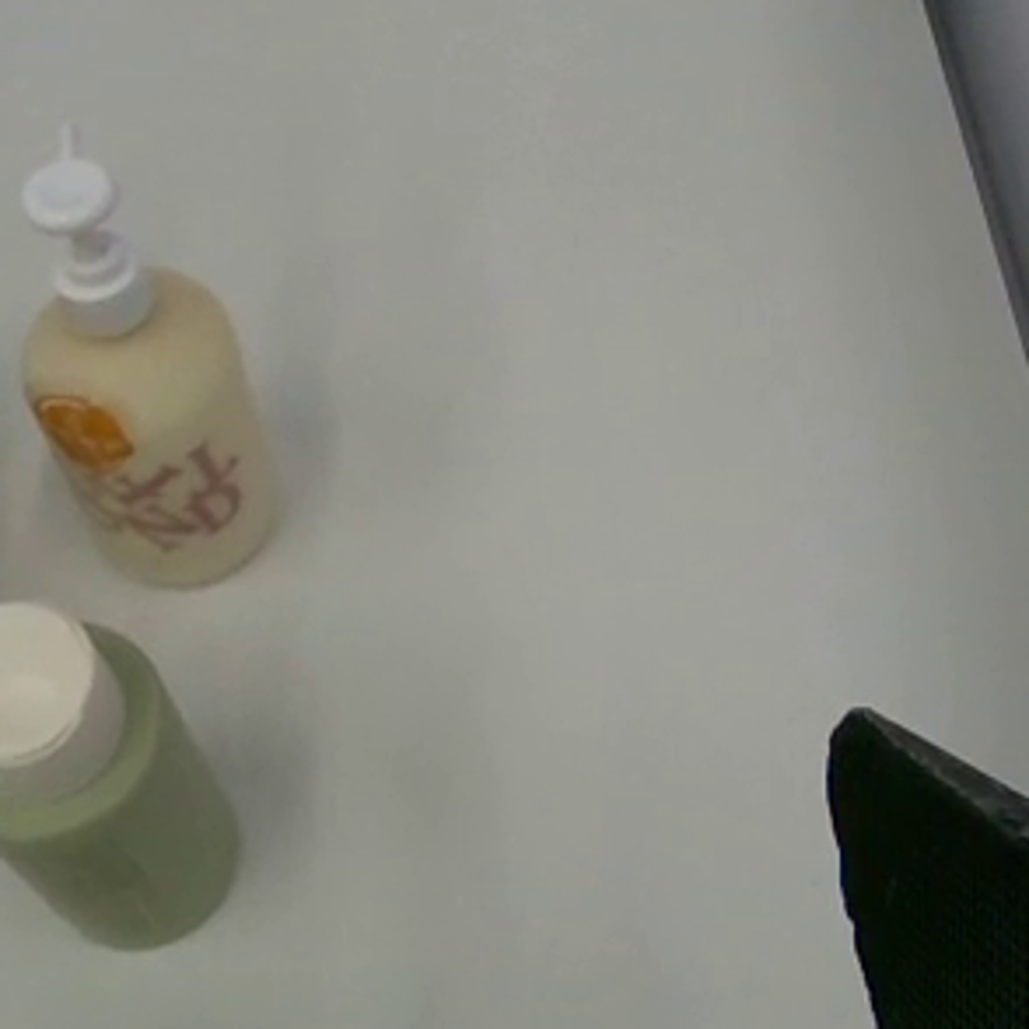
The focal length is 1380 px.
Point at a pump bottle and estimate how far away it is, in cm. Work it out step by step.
Position in the image: (145, 421)
Opposite edges: (33, 414), (230, 316)
Size in the image = √((230 − 33)² + (414 − 316)²) = 220 px
True size ≈ 7.6 cm
Distance from the camera = focal length × true size / size in the image = 1380 × 7.6 / 220 = 47.7 cm
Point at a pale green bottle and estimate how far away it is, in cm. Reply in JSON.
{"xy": [89, 789], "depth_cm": 38.2}
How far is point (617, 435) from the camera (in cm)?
58.9
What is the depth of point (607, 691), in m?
0.526
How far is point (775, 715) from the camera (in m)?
0.517
